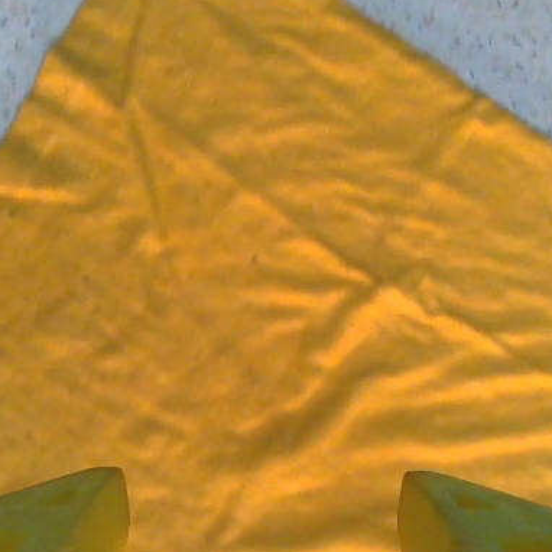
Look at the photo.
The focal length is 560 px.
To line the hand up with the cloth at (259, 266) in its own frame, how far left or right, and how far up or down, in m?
The gripper should go 0.002 meters to the left and 0.043 meters down.
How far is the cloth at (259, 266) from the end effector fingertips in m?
Estimated at 0.194 meters.
